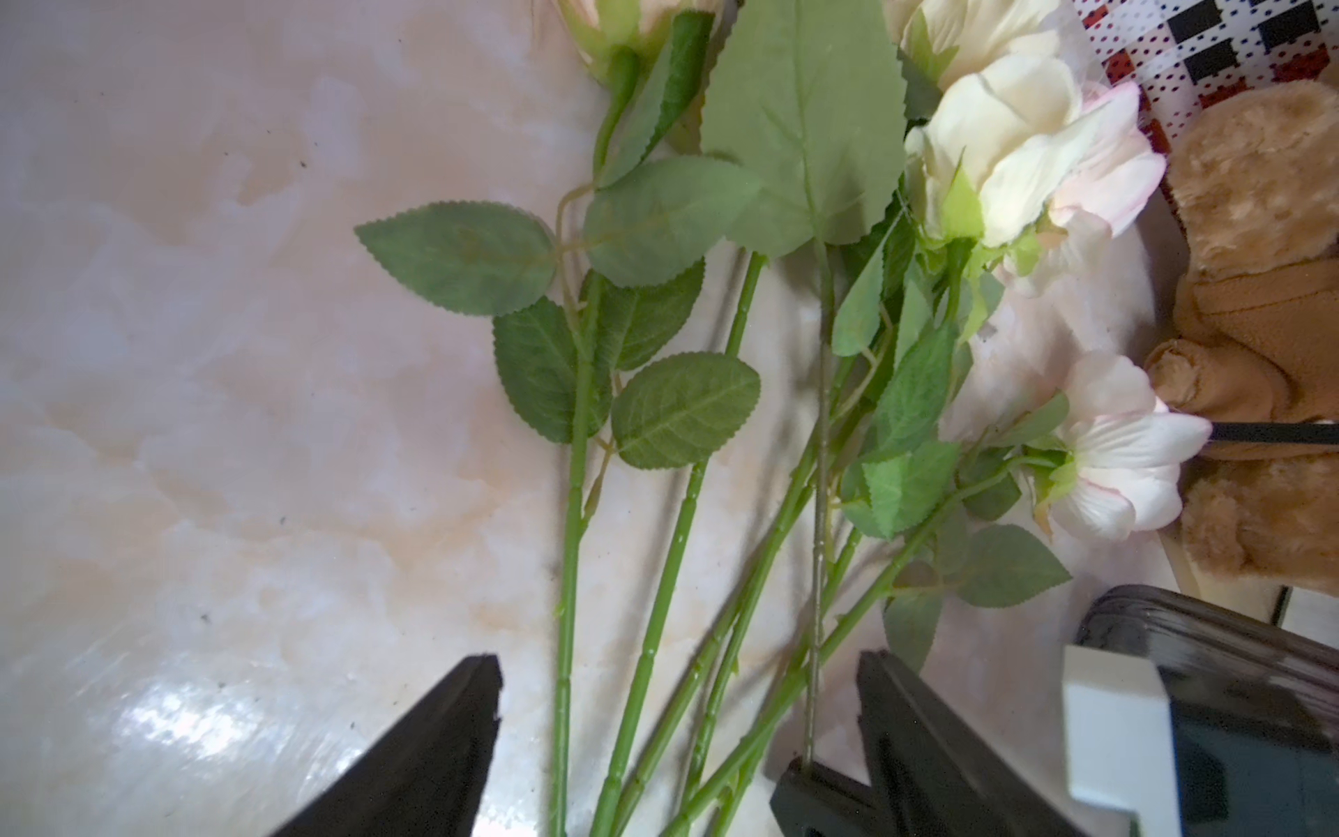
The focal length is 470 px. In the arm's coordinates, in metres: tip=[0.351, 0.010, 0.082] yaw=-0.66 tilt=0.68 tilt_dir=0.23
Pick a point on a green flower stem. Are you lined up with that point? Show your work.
Green flower stem: pixel (607, 809)
Spot straight below the gripper: (579, 581)
Error right in the picture ≈ 0.007 m
Error up in the picture ≈ -0.068 m
Picture right, in the arm's axes = (cos(yaw), sin(yaw)) = (cos(-0.66), sin(-0.66)) = (0.790, -0.613)
Picture up, in the arm's axes = (-sin(yaw), cos(yaw)) = (0.613, 0.790)
Move = error right × picture right + error up × picture up = 0.007 × (0.790, -0.613) + (-0.068) × (0.613, 0.790) = (-0.036, -0.058) m
Goal = tip + move = (0.351, 0.010) + (-0.036, -0.058) = (0.315, -0.048) m
Distance to move = √((-0.036)² + (-0.058)²) = 0.068 m
Lined up (within 0.02 m)? 0.068 ≥ 0.02, so no
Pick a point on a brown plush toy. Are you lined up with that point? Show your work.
Brown plush toy: pixel (1224, 178)
Spot straight below the gripper: (579, 581)
Error right in the picture ≈ 0.317 m
Error up in the picture ≈ 0.170 m
Picture right, in the arm's axes = (cos(yaw), sin(yaw)) = (cos(-0.66), sin(-0.66)) = (0.790, -0.613)
Picture up, in the arm's axes = (-sin(yaw), cos(yaw)) = (0.613, 0.790)
Move = error right × picture right + error up × picture up = 0.317 × (0.790, -0.613) + 0.170 × (0.613, 0.790) = (0.355, -0.060) m
Goal = tip + move = (0.351, 0.010) + (0.355, -0.060) = (0.706, -0.050) m
Distance to move = √(0.355² + (-0.060)²) = 0.360 m
Lined up (within 0.02 m)? 0.360 ≥ 0.02, so no
